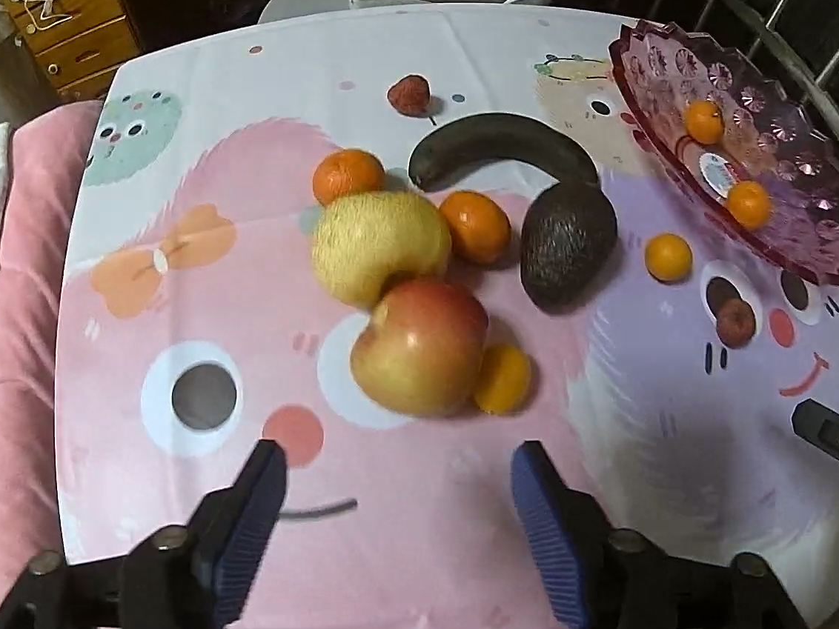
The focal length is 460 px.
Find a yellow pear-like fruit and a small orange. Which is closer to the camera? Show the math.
Yellow pear-like fruit: at (368, 238), depth ~ 20.7 cm
Small orange: at (348, 172), depth ~ 25.2 cm
Compare the depths: 20.7 < 25.2
Closer to the camera: yellow pear-like fruit
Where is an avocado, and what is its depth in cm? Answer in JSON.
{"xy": [571, 225], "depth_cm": 22.8}
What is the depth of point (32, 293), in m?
0.419
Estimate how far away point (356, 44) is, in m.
0.350
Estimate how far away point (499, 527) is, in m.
0.221
